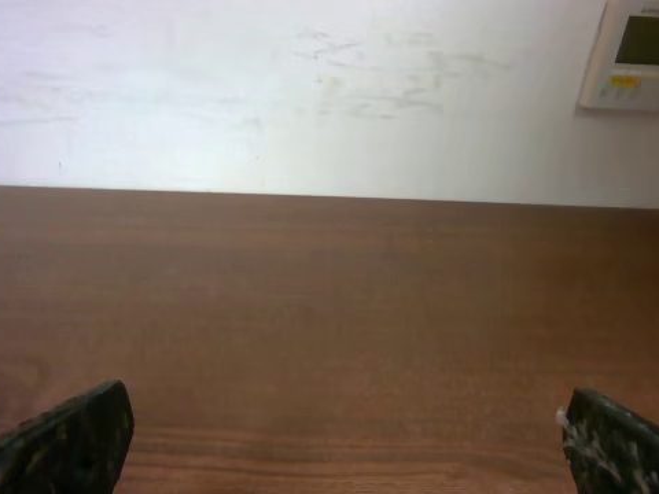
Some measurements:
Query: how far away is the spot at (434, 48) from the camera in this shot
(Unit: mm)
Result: About 534 mm.
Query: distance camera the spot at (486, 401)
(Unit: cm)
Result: The depth is 31.4 cm.
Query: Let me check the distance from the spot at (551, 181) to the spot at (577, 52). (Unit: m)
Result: That's roughly 0.171 m.
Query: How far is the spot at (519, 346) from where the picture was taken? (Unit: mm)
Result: It's 364 mm away.
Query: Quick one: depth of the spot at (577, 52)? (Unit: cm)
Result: 53.4 cm or so.
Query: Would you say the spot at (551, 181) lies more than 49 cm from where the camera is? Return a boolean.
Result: true
